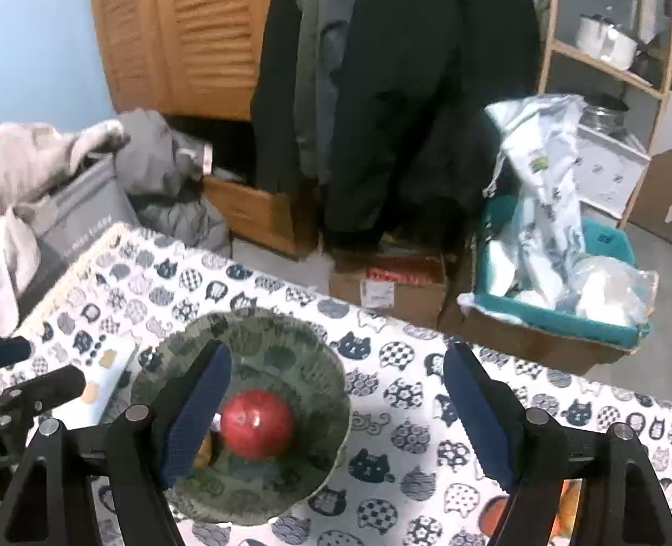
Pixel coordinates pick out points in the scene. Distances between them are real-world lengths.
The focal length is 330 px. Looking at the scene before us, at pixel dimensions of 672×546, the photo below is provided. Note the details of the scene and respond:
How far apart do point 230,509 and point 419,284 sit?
576 millimetres

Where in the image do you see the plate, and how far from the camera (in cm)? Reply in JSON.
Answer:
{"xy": [291, 355], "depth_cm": 38.7}

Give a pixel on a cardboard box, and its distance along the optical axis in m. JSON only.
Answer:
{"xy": [393, 284], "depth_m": 0.724}

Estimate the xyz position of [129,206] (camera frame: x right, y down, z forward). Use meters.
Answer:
(-0.412, -0.130, 0.568)

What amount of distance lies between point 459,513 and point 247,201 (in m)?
0.857

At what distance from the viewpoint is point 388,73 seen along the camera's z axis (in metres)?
0.405

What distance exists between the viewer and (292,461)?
0.300 metres

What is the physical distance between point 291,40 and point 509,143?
385 mm

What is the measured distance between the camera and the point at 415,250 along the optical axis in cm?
84.7

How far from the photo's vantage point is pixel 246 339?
1.317 feet

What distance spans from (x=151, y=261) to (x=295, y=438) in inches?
13.89

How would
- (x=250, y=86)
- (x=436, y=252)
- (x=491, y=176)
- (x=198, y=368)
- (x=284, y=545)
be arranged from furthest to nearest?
(x=436, y=252) → (x=250, y=86) → (x=491, y=176) → (x=284, y=545) → (x=198, y=368)

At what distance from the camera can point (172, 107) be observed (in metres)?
0.772

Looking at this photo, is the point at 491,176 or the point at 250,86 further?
the point at 250,86

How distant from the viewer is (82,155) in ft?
1.728

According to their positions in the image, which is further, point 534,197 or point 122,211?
point 122,211

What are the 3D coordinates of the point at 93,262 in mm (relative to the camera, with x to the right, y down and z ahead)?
(-418, -14, 468)

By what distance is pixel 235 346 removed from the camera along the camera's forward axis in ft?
1.305

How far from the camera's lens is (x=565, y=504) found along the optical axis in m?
0.213

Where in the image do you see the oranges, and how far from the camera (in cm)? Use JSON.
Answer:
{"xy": [495, 509], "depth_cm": 23.1}
